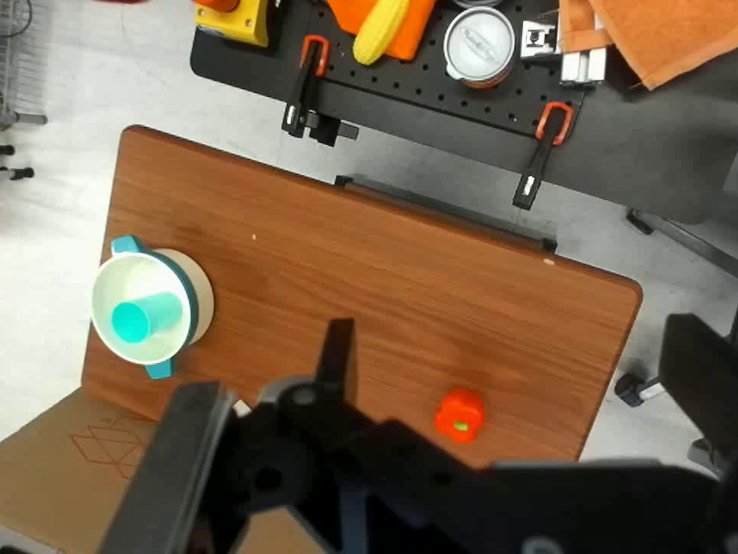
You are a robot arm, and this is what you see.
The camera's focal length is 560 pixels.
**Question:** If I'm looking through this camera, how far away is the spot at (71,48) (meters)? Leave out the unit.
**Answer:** 1.583

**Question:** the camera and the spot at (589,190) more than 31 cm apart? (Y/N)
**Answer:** Y.

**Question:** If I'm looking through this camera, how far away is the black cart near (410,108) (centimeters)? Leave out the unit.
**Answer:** 61.2

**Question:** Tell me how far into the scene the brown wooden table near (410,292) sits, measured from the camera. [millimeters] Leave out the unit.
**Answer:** 603

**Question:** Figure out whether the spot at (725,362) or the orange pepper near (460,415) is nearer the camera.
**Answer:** spot at (725,362)

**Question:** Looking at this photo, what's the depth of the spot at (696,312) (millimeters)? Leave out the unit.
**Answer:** 1181

